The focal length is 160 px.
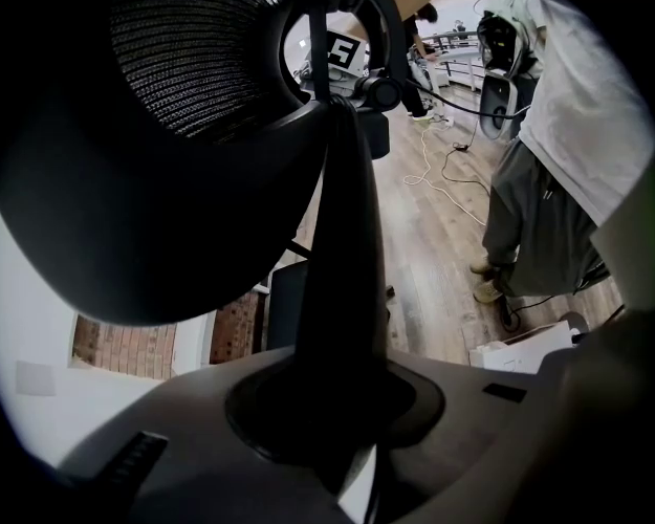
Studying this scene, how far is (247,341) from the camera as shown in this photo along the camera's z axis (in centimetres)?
131.4

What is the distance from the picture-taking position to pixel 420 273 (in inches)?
37.01

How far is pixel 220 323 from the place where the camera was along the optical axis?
3.937 feet

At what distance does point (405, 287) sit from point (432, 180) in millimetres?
1006

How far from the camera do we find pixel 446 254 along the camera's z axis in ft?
2.907

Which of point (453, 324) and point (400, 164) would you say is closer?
point (453, 324)

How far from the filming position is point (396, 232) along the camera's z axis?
1160 mm

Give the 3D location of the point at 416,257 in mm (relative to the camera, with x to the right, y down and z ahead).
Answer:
(613, -34, 998)

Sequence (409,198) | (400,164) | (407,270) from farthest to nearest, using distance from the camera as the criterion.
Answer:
(400,164)
(409,198)
(407,270)

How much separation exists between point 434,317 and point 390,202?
3.292 ft

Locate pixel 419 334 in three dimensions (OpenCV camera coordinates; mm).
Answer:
(540, 430, 796)

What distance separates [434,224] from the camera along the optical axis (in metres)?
1.008

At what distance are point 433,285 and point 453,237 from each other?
37.6 centimetres

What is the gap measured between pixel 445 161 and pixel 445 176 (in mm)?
232

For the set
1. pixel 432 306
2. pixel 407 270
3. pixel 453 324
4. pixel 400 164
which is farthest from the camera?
pixel 400 164

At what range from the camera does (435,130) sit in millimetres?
1375

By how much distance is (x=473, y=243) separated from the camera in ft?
2.639

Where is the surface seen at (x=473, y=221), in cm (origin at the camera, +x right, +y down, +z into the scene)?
(101.6, -28.7, 84.6)

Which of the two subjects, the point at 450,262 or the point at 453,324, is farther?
the point at 450,262

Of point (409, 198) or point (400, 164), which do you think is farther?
point (400, 164)

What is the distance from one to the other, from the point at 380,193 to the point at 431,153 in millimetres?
746

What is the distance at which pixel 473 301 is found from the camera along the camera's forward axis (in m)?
0.696

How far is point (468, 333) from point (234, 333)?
175.8 centimetres
